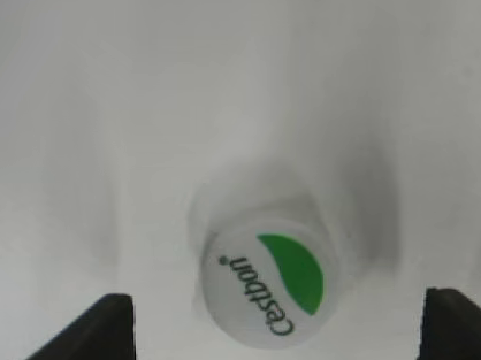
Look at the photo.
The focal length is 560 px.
Prompt: From this vantage point, how far off is the cap near (x=266, y=273)? Measure in centimeters. A rough figure will do.
Response: 12 centimeters

